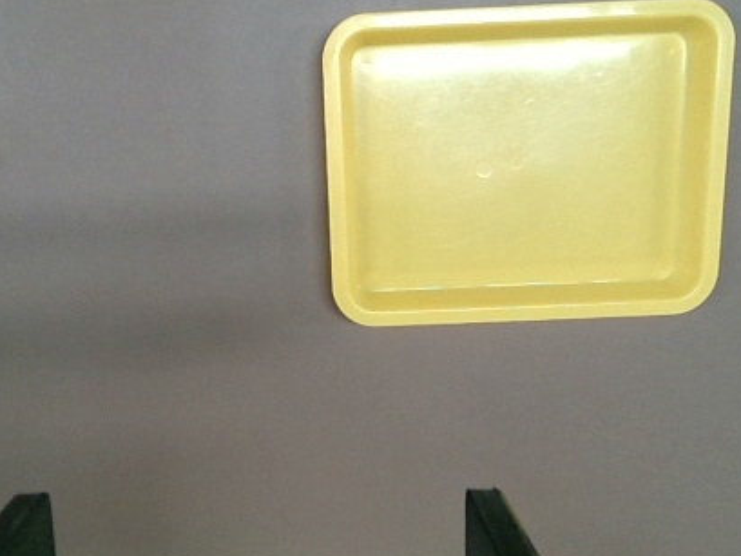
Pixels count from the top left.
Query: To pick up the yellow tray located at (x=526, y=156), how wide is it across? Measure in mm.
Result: The yellow tray located at (x=526, y=156): about 329 millimetres.
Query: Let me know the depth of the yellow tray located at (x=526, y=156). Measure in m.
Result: It's about 0.609 metres away.
